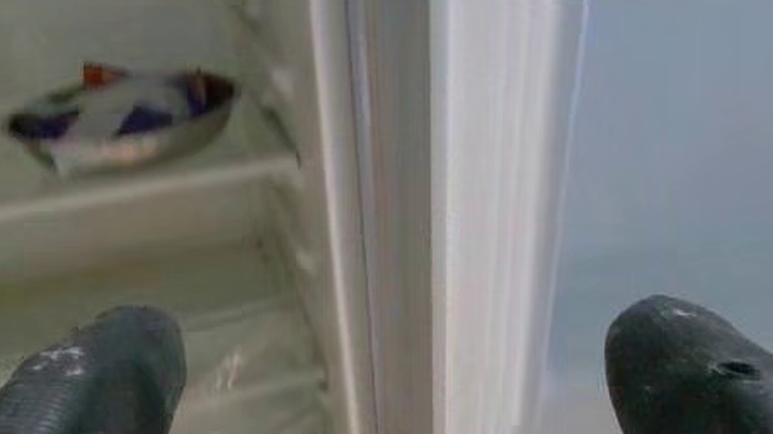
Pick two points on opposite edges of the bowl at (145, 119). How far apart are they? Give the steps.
Actual span ≈ 14.4 cm
Edges: (5, 119), (227, 119)
Span in pixels = 227 - 5 = 222 px
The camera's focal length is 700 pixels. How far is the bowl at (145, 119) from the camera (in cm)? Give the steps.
Distance from the camera = focal length × actual span / span in pixels = 700 × 14.4 / 222 = 45.4 cm
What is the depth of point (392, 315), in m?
0.393
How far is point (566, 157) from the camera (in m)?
0.231
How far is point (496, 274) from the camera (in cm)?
27.1
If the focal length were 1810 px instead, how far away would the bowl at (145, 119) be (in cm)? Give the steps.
Distance from the camera = focal length × actual span / span in pixels = 1810 × 14.4 / 222 = 117.4 cm
